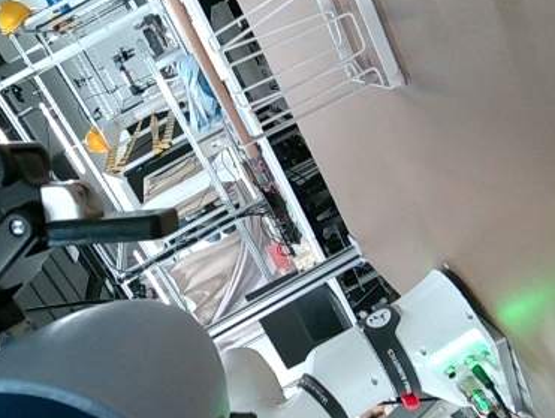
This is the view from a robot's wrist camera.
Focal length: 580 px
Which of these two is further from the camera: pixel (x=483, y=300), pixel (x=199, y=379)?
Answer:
Pixel (x=483, y=300).
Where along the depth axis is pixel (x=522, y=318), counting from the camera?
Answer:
0.659 m.
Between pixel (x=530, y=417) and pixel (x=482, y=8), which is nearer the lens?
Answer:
Pixel (x=482, y=8).
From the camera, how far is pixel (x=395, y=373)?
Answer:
0.778 m.
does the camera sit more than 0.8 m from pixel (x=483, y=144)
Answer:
No.
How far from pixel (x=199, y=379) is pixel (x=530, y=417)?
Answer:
0.809 m.
